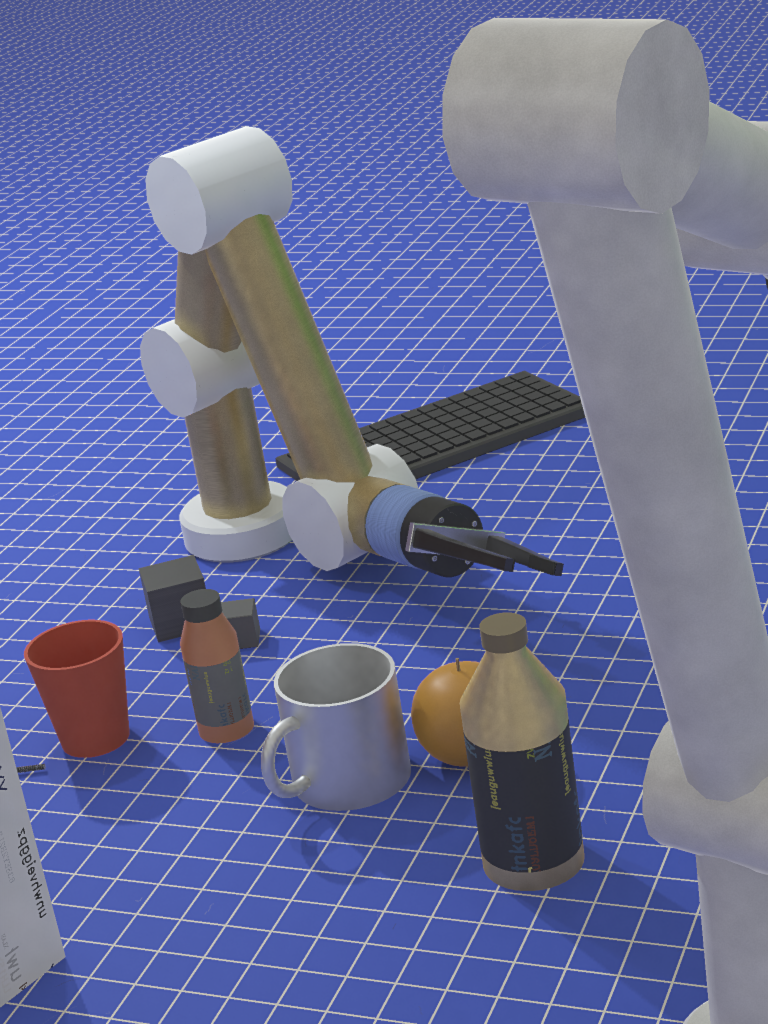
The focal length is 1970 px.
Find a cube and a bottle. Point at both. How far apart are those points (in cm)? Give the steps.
Cube: pixel (243, 621), depth ≈ 164.7 cm
Bottle: pixel (214, 669), depth ≈ 149.9 cm
Difference across the image ≈ 3.1 cm
Depth difference = 164.7 − 149.9 = 14.8 cm
Distance = √(difference across the image² + depth difference²) = √(3.1² + 14.8²) = 15.1 cm
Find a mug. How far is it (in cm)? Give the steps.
Pixel: (342, 736)
Opposite edges: (317, 648), (342, 810)
Size in pixels = √((342 − 317)² + (810 − 648)²) = 164 px
Real size ≈ 12.2 cm
Distance from the camera = focal length × real size ÷ size in pixels = 1970 × 12.2 ÷ 164 = 146.5 cm
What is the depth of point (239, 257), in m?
1.647
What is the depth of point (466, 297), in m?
2.373
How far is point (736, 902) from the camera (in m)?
1.024
